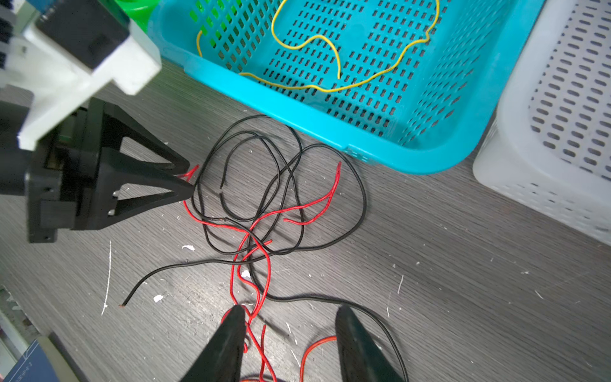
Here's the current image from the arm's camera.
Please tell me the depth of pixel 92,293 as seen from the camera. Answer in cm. 25.3
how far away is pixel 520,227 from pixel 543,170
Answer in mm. 121
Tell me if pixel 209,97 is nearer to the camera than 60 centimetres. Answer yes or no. Yes
